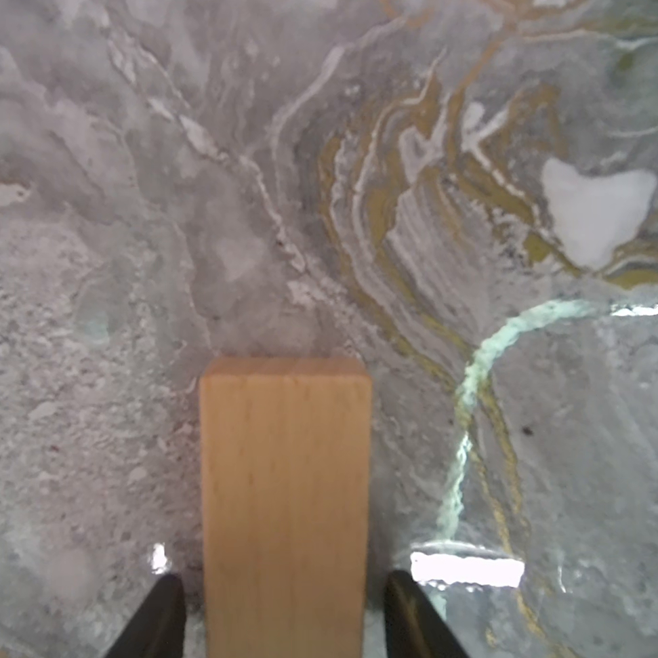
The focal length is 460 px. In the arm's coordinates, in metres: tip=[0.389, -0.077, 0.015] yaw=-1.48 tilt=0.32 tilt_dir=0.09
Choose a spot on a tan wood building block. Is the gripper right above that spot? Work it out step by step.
Tan wood building block: at (283, 499)
Spot straight below the gripper: (286, 593)
Error right in the image ≈ -0.001 m
Error up in the image ≈ 0.026 m
Image right, in the arm's axes = (cos(yaw), sin(yaw)) = (cos(-1.48), sin(-1.48)) = (0.091, -0.996)
Image up, in the arm's axes = (-sin(yaw), cos(yaw)) = (0.996, 0.091)
Move = error right × image right + error up × image up = -0.001 × (0.091, -0.996) + 0.026 × (0.996, 0.091) = (0.026, 0.003) m
Target = tip + move = (0.389, -0.077) + (0.026, 0.003) = (0.415, -0.074) m
Length of the move = √(0.026² + 0.003²) = 0.026 m
Lined up (within 0.02 m)? 0.026 ≥ 0.02, so no
